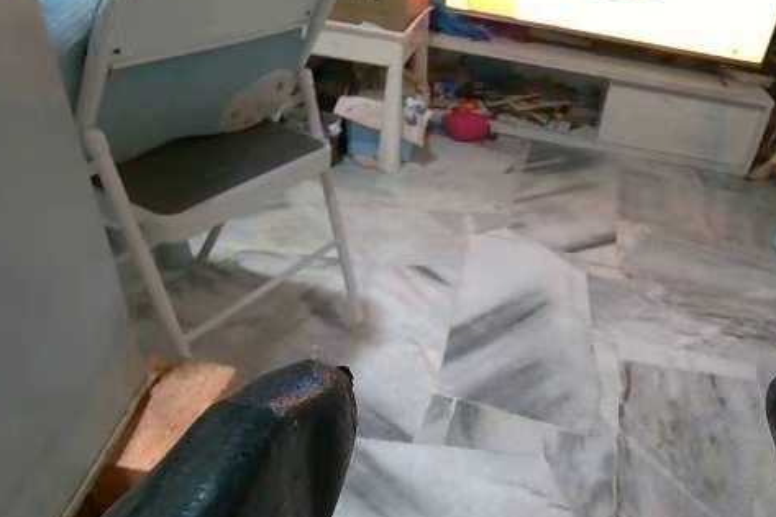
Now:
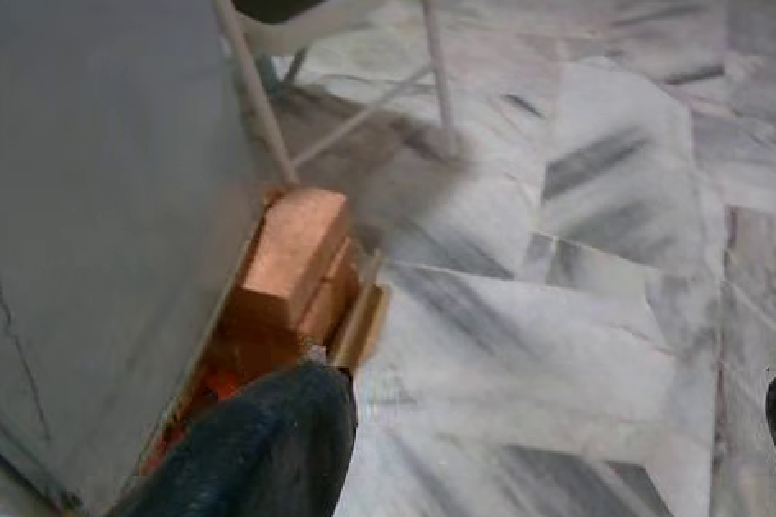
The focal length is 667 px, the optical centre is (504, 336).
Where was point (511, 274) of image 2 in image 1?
[409, 437]
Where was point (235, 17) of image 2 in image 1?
[131, 210]
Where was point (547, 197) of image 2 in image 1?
[448, 360]
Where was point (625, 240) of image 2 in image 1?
[524, 398]
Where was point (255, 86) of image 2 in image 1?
[148, 269]
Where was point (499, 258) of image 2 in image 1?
[398, 421]
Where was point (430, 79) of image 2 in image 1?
[335, 253]
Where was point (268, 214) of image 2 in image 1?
[153, 389]
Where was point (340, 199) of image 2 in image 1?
[230, 372]
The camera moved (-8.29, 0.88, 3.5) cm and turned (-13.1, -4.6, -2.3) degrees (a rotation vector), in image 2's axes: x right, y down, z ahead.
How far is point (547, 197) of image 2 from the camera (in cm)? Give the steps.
In image 1: (448, 360)
Lens distortion: small
With the camera's turn undone = (448, 360) rotated by (13.1, 4.6, 2.3) degrees = (504, 205)
Disparity in x = 504 - 547 = -43 px
Pixels from centre = 504 - 504 = 0 px
Depth = (focal length · move right - pixels from centre · move ahead) / disparity = (667 · (-8.29) - 0 · 3.5) / (-43) = (-5529.43 - 0) / (-43) = -5529.43 / (-43) = 128.6 cm
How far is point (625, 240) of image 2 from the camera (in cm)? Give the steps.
In image 1: (524, 398)
Lens distortion: small
With the camera's turn undone = (524, 398) rotated by (13.1, 4.6, 2.3) degrees = (579, 246)
Disparity in x = 579 - 625 = -46 px
Pixels from centre = 579 - 504 = 75 px
Depth = (focal length · move right - pixels from centre · move ahead) / disparity = (667 · (-8.29) - 75 · 3.5) / (-46) = (-5529.43 - 262.5) / (-46) = -5791.93 / (-46) = 125.9 cm
